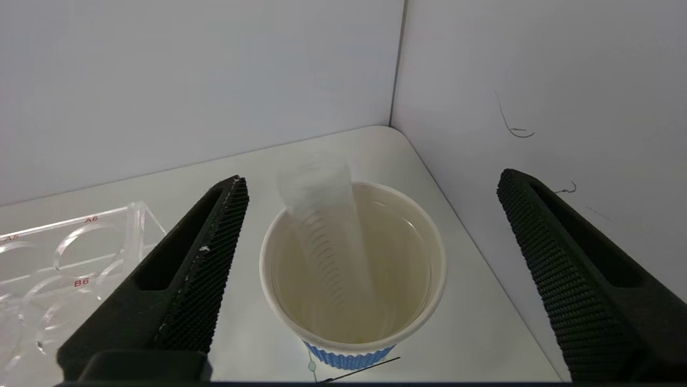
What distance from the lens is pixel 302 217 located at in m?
0.162

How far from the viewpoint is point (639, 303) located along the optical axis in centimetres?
7.3

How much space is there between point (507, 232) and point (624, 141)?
0.091m

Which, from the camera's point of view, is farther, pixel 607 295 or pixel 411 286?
pixel 411 286

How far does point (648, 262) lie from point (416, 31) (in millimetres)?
199

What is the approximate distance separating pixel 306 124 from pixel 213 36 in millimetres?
104

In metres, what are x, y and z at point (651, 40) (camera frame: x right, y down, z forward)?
(0.099, -0.051, 0.113)

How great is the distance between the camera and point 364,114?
324mm

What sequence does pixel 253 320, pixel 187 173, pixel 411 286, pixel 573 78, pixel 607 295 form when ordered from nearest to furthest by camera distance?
pixel 607 295 → pixel 573 78 → pixel 411 286 → pixel 253 320 → pixel 187 173

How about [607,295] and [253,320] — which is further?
[253,320]

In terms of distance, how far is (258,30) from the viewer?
0.237 metres

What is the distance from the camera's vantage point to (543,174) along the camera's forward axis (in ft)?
0.564

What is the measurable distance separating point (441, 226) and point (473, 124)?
0.081 metres

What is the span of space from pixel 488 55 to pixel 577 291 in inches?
5.73

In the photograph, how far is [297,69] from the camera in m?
0.268

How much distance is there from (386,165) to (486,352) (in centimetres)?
16.1

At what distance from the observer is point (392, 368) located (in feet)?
0.658

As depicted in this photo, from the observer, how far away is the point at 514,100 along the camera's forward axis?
17.8cm

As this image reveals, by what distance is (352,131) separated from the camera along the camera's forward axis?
331 mm

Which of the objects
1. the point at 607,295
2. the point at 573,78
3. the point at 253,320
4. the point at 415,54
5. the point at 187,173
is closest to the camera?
the point at 607,295

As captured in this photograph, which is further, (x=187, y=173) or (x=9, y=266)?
(x=187, y=173)

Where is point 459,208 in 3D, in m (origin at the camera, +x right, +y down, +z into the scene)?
(0.084, 0.008, 0.261)

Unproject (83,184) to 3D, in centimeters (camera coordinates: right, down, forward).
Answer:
(-21.2, -1.1, 28.1)
